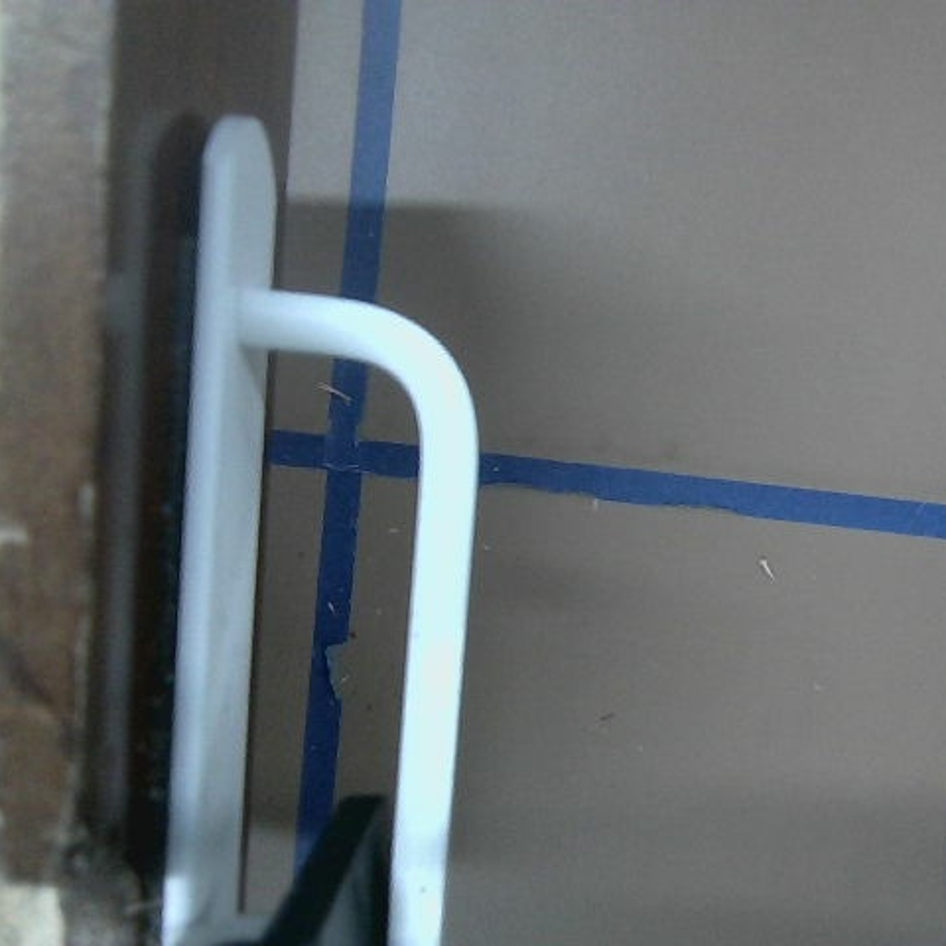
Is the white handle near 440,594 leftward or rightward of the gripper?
I'd say left.

